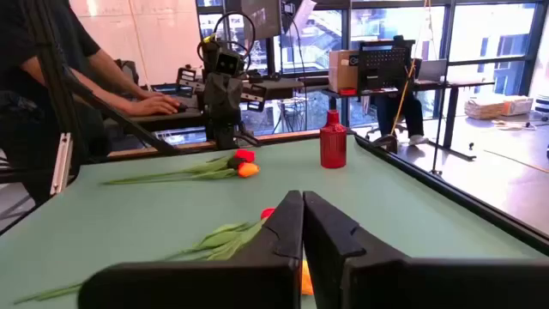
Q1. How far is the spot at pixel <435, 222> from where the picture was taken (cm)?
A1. About 40.5 cm

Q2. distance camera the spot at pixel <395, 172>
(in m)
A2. About 0.586 m

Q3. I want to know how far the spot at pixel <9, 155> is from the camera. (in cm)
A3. About 73.9 cm

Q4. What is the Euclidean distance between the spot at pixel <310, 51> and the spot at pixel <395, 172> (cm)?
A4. About 340.1 cm

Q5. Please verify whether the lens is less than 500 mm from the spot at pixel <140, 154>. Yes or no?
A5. No

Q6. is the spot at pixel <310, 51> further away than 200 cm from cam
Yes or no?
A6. Yes

